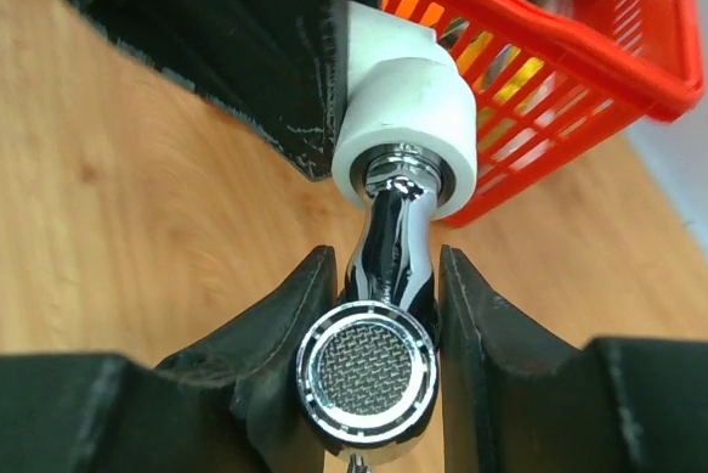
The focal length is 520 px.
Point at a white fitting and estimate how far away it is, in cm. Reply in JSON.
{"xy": [411, 95], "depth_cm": 13.3}
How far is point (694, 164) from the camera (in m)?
0.622
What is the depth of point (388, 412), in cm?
9.1
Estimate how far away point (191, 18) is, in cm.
12.5
